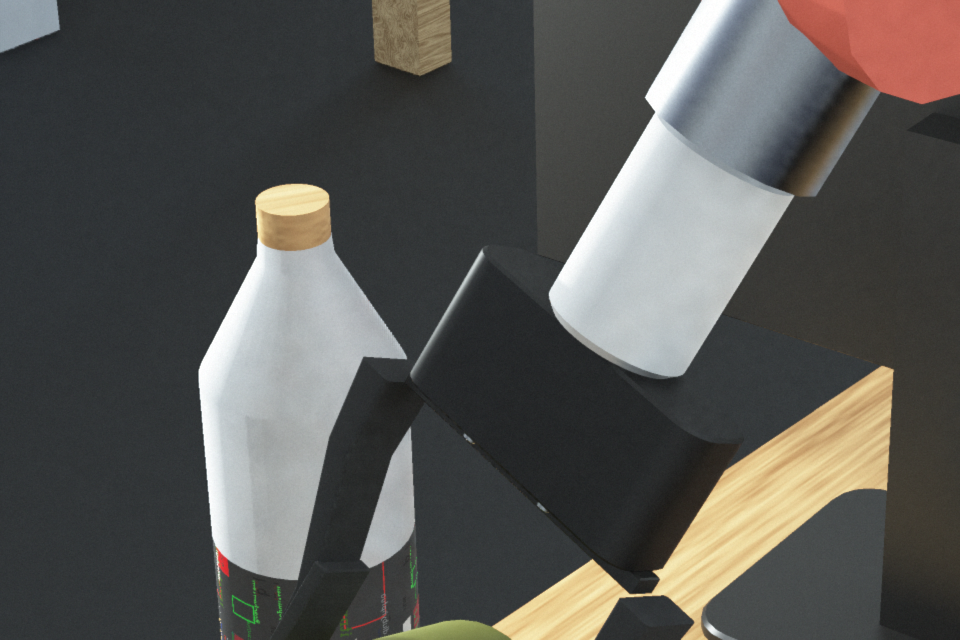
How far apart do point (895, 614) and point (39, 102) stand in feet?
10.075

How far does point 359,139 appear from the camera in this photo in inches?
159.22

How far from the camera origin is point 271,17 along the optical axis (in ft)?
14.779

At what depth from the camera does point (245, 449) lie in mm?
1086

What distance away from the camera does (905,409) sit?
1.258m

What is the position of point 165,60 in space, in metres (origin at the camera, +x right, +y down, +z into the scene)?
(-0.518, -0.427, 4.346)

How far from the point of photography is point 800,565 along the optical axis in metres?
1.371

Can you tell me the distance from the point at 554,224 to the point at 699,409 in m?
0.638

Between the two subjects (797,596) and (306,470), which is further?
(797,596)

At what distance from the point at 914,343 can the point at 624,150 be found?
0.629 ft

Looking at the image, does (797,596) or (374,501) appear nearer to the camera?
(374,501)

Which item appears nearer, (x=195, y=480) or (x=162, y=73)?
(x=195, y=480)

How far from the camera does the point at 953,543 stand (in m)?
1.272

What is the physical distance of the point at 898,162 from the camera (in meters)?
1.238

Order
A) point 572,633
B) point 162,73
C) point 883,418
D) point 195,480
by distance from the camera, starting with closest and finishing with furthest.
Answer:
point 572,633
point 883,418
point 195,480
point 162,73

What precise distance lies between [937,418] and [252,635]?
34.6 cm

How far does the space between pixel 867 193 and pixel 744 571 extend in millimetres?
227

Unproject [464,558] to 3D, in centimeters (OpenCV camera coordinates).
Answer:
(-1.8, 27.1, 300.4)

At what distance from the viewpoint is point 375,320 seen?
1.098 meters

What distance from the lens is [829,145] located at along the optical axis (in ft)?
2.398

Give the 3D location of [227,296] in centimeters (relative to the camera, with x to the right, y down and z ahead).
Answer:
(-34.4, -3.2, 359.3)

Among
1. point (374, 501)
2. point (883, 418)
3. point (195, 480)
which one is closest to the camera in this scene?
point (374, 501)

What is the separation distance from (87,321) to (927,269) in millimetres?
2434
